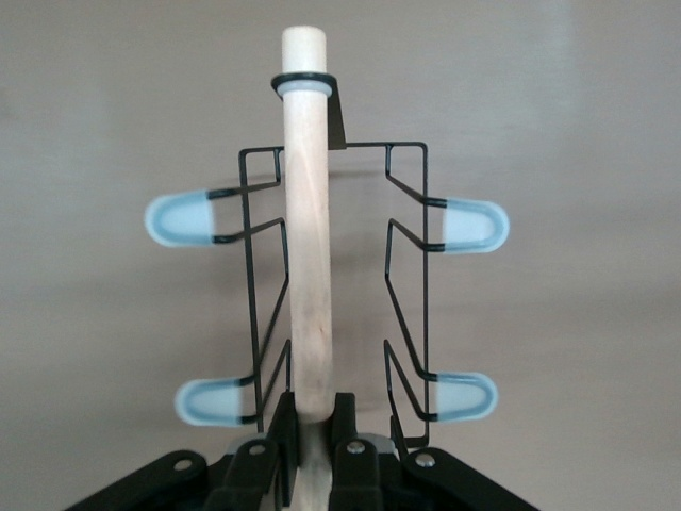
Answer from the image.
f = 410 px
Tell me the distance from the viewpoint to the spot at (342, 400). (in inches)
6.0

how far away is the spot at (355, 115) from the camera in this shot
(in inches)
14.7

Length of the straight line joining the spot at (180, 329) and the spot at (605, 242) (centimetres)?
42.3

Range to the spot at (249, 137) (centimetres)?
37.3

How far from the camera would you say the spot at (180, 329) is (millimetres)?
402

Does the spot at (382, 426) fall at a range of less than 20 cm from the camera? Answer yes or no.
No

